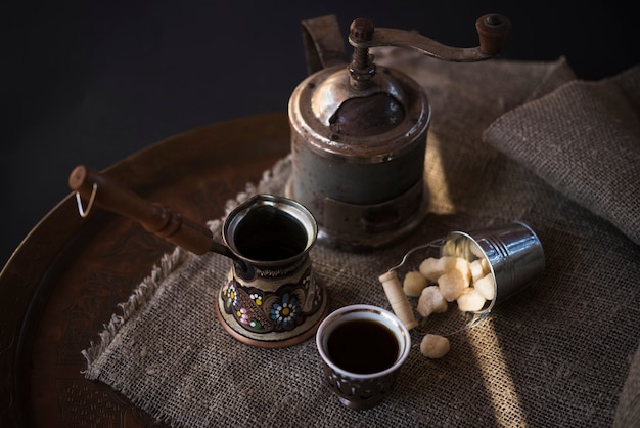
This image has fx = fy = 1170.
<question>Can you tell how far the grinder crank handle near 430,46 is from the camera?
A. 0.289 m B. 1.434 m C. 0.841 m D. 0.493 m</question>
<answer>C.</answer>
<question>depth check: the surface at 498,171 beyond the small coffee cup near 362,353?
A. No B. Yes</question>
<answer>B.</answer>
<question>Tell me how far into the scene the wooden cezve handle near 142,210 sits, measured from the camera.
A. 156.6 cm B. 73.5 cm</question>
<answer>B.</answer>
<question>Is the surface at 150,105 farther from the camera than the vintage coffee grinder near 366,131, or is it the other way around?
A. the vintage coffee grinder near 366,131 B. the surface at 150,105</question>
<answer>B.</answer>
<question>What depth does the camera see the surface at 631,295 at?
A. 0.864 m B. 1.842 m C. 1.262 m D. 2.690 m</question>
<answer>A.</answer>
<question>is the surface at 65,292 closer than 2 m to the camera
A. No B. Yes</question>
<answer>B.</answer>
